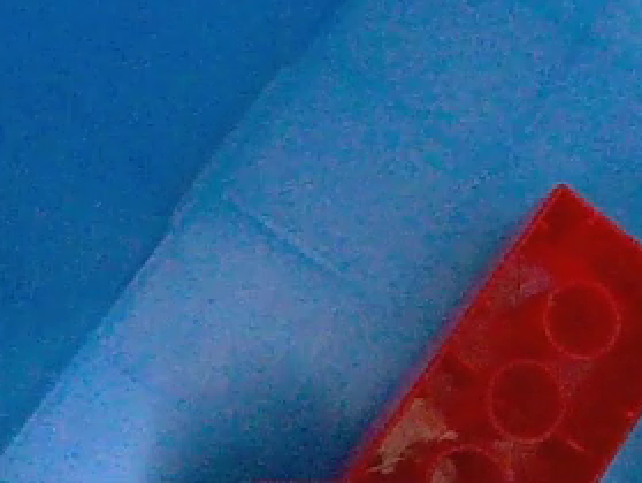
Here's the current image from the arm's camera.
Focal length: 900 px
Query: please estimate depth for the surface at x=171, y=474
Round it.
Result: Around 0.15 m
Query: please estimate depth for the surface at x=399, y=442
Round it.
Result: Around 0.14 m
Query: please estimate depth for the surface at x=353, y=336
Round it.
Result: Around 0.16 m
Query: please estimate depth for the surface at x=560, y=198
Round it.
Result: Around 0.14 m
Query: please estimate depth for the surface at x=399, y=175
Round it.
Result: Around 0.17 m
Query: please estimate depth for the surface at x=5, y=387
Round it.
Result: Around 0.13 m
